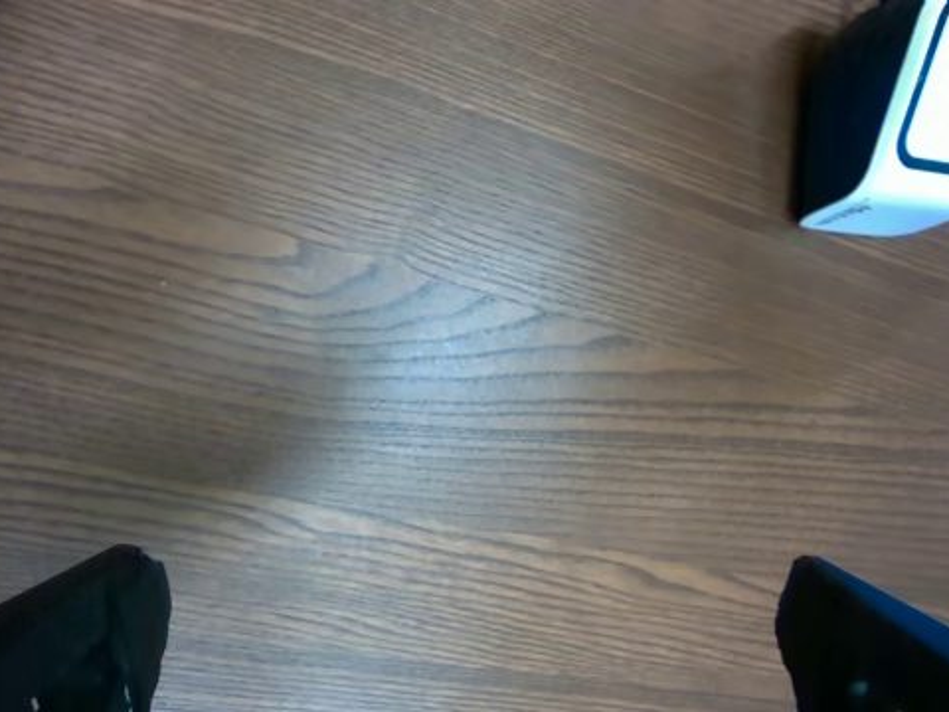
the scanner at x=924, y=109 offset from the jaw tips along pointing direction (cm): 27
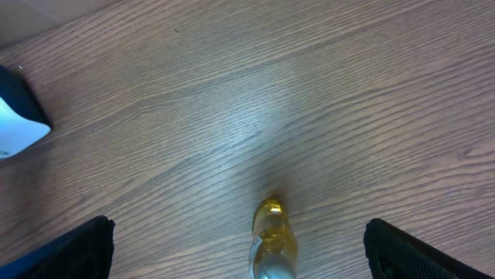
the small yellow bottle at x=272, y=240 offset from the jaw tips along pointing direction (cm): 8
